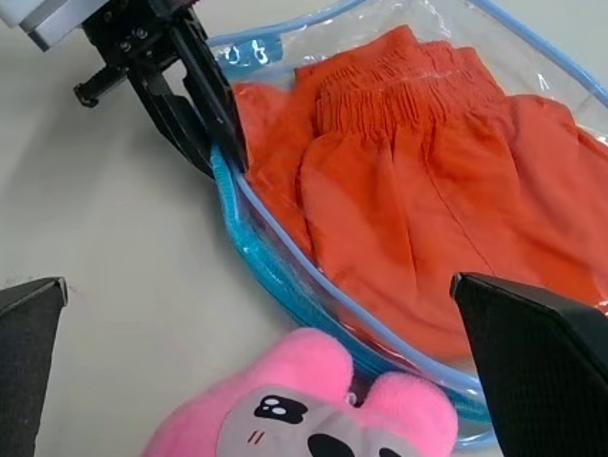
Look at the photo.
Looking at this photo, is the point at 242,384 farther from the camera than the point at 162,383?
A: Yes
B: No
B

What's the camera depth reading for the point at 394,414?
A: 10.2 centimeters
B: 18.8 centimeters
B

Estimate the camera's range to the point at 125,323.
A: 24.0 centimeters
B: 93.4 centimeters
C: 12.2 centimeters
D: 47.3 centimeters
A

